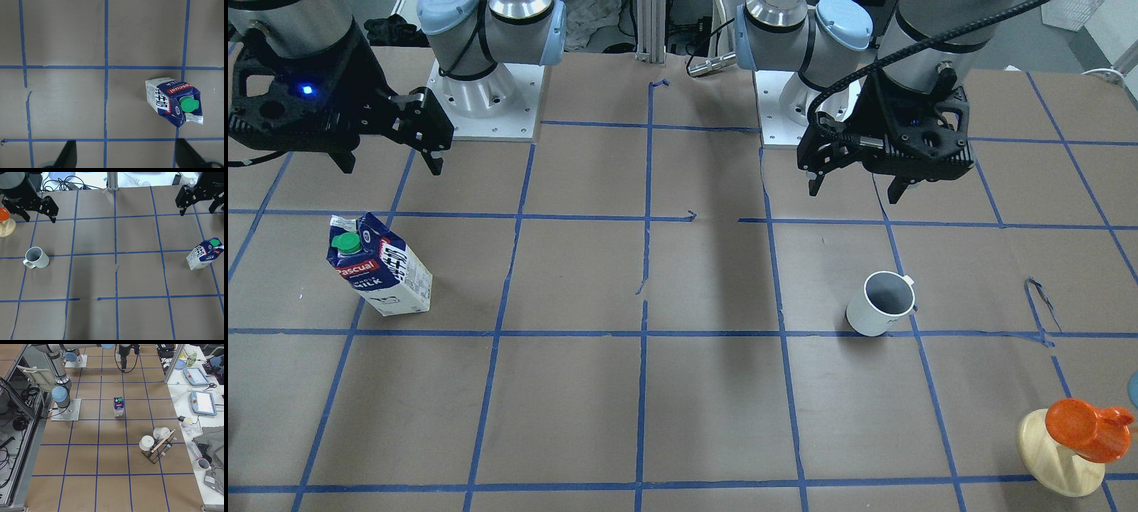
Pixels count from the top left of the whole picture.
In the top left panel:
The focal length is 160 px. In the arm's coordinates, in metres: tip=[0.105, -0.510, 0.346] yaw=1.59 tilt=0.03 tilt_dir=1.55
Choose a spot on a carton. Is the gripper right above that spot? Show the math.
Carton: pixel (172, 98)
Spot straight below the gripper: (113, 90)
Error right in the image ≈ 0.112 m
Error up in the image ≈ 0.009 m (measured parallel to the ground, though from here the point appears below the landing spot)
Image right, in the arm's axes = (cos(yaw), sin(yaw)) = (cos(1.59), sin(1.59)) = (-0.019, 1.000)
Image up, in the arm's axes = (-sin(yaw), cos(yaw)) = (-1.000, -0.019)
Move = error right · image right + error up · image up = 0.112 · (-0.019, 1.000) + 0.009 · (-1.000, -0.019) = (-0.011, 0.112) m
Target = tip + move = (0.105, -0.510) + (-0.011, 0.112) = (0.094, -0.398) m
Distance to move = √((-0.011)² + 0.112²) = 0.113 m
Lined up (within 0.02 m)? 0.113 ≥ 0.02, so no
